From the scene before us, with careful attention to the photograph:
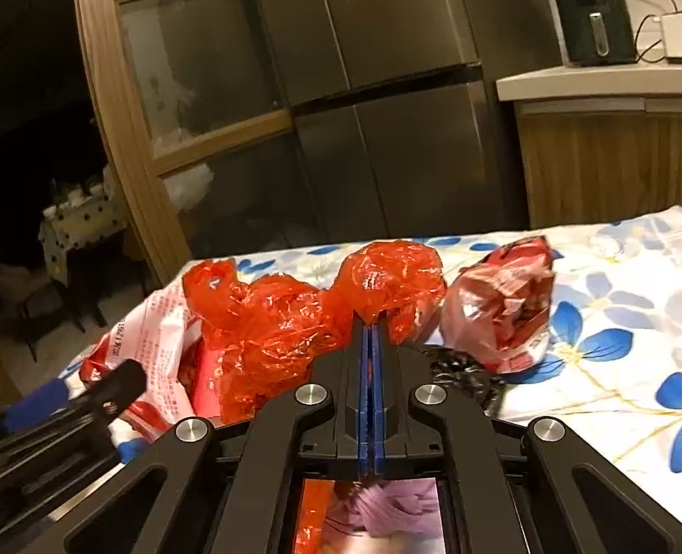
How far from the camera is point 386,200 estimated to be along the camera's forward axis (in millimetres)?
1037

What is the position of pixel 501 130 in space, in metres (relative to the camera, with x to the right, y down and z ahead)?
(0.363, -0.325, 0.761)

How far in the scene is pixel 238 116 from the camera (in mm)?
1200

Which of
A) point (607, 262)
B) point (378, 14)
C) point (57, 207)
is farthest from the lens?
point (57, 207)

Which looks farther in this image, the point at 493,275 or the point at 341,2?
the point at 341,2

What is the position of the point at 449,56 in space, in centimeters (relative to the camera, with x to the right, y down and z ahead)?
(22.1, -44.8, 66.2)

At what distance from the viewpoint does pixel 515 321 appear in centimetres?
19.7

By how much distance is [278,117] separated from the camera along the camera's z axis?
1.225 m

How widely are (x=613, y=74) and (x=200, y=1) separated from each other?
1.248 metres

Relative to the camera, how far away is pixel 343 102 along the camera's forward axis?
3.179 ft

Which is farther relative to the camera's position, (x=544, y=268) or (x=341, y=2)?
(x=341, y=2)

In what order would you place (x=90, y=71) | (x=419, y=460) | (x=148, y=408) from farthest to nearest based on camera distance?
1. (x=90, y=71)
2. (x=148, y=408)
3. (x=419, y=460)

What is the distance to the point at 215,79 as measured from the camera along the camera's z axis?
1.110m

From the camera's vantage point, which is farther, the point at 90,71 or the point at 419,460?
the point at 90,71

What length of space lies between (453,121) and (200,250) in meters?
0.880

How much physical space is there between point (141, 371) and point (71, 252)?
220.0cm

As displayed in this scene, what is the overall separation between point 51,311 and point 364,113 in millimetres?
2554

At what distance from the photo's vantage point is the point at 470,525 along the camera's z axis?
1.99 inches

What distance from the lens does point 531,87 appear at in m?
0.666

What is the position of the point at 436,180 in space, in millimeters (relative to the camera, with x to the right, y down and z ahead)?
(228, -228, 870)

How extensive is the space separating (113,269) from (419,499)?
2.621 metres

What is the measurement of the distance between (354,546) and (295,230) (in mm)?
1325

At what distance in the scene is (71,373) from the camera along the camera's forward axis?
1.185ft
